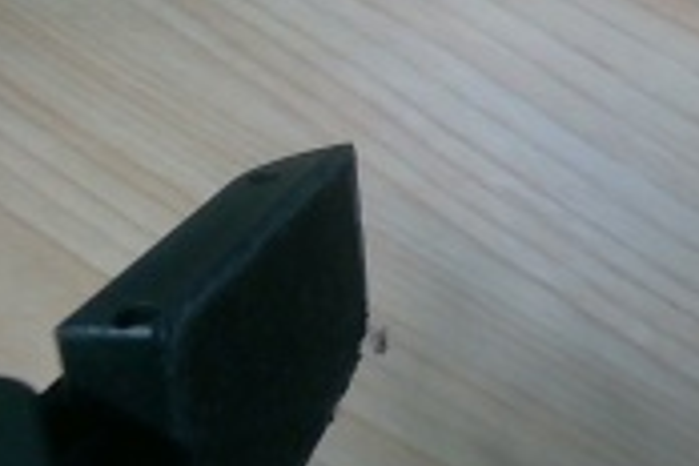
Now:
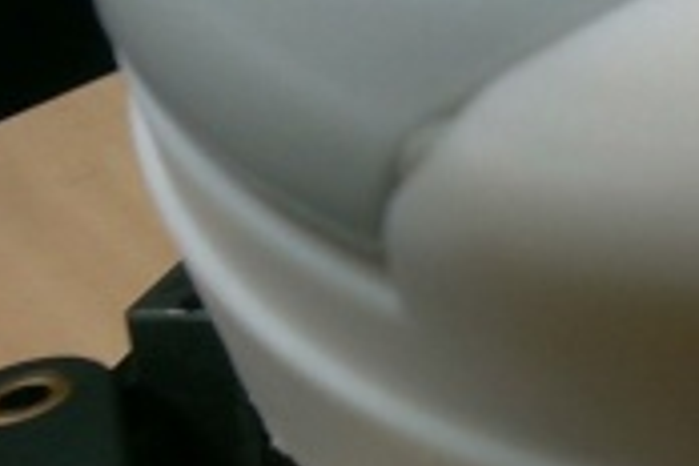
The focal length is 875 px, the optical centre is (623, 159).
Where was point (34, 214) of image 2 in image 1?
out of view
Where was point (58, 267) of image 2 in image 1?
out of view
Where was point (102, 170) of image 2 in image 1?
out of view
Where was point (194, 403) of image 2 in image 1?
on the gripper
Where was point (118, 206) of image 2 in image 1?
out of view
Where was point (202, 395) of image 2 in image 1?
on the gripper
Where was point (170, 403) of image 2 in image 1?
on the gripper
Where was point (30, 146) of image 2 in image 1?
out of view
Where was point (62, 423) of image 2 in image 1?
on the gripper
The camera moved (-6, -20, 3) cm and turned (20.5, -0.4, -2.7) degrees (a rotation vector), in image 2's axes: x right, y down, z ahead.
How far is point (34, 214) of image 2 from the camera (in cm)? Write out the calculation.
In image 1: out of view, so can't triangulate
Estimated depth ≈ 41.6 cm
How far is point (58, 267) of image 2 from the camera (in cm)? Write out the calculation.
In image 1: out of view, so can't triangulate
Estimated depth ≈ 39.0 cm
